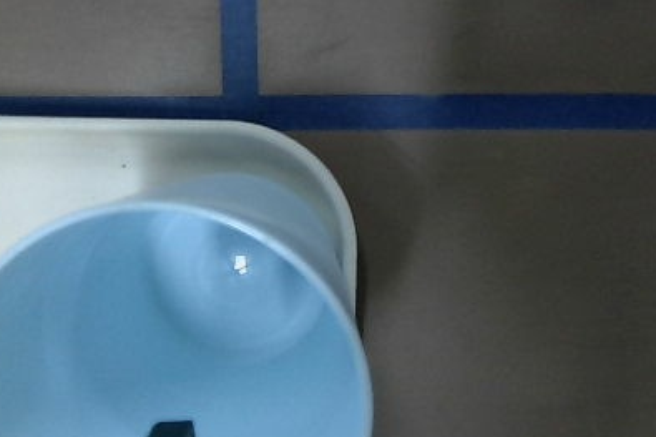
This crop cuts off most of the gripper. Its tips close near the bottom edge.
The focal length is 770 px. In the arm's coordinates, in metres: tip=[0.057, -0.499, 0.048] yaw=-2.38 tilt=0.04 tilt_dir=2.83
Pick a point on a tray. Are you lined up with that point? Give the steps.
Tray: at (10, 175)
Where the gripper would land: (418, 324)
Offset right in the image ≈ -0.112 m
Offset up in the image ≈ 0.048 m
Image right, in the arm's axes = (cos(yaw), sin(yaw)) = (cos(-2.38), sin(-2.38)) = (-0.724, -0.690)
Image up, in the arm's axes = (-sin(yaw), cos(yaw)) = (0.690, -0.724)
Move = offset right × image right + offset up × image up = -0.112 × (-0.724, -0.690) + 0.048 × (0.690, -0.724) = (0.114, 0.043) m
Target = tip + move = (0.057, -0.499) + (0.114, 0.043) = (0.171, -0.456) m
Length of the move = √(0.114² + 0.043²) = 0.122 m
Lined up (within 0.02 m)? 0.122 ≥ 0.02, so no
